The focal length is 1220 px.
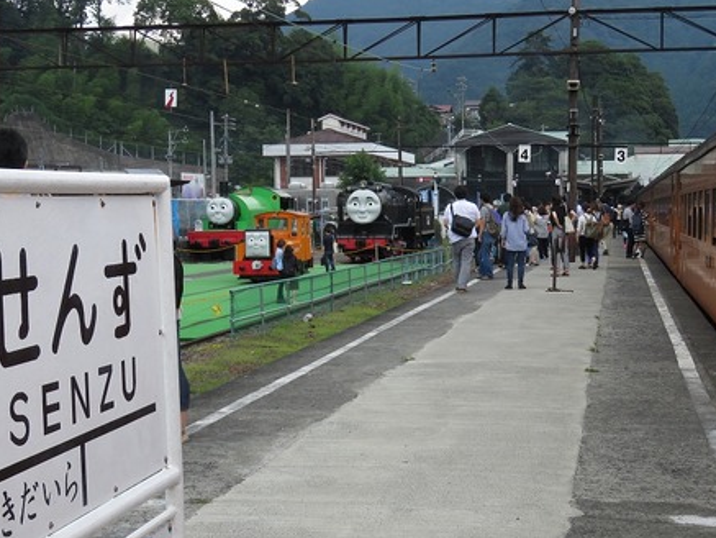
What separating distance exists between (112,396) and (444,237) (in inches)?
1766

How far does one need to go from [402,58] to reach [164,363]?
2351cm

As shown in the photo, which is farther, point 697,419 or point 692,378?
point 692,378

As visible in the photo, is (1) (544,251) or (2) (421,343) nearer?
(2) (421,343)

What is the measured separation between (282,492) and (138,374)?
4.72 m

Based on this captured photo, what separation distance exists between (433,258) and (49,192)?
2594cm

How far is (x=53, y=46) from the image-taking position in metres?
75.9

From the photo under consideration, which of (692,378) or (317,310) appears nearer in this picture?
(692,378)

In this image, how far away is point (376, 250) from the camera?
4017 cm

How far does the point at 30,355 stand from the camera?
2416 mm

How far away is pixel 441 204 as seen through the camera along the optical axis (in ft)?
250

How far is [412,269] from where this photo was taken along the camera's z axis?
26.2 meters

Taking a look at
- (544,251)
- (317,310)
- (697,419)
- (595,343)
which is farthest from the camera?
(544,251)

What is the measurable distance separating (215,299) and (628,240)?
20.9 metres

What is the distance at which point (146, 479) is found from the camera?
2.99 meters

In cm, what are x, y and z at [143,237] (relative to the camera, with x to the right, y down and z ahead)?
(-52, -8, 298)

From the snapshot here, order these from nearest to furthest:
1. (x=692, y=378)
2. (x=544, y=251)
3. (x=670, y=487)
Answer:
(x=670, y=487), (x=692, y=378), (x=544, y=251)

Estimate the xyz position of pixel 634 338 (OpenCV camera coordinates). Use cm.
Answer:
(362, 91, 1584)

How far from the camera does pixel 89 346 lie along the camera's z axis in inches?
104

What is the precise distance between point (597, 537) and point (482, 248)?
67.9ft

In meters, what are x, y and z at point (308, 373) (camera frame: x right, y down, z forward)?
(-0.52, 1.10, 12.83)

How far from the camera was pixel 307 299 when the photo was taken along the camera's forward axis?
18800 millimetres

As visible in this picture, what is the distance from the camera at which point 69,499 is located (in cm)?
259
